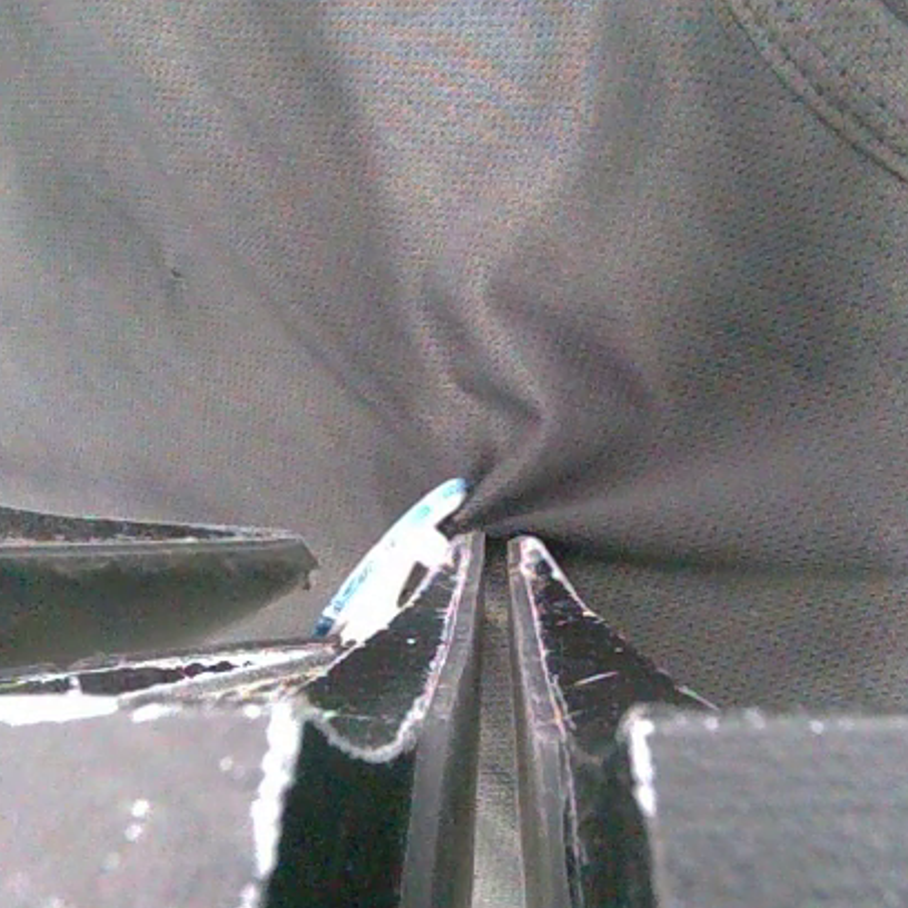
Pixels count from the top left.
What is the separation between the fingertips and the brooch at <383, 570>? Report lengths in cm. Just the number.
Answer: 2.0
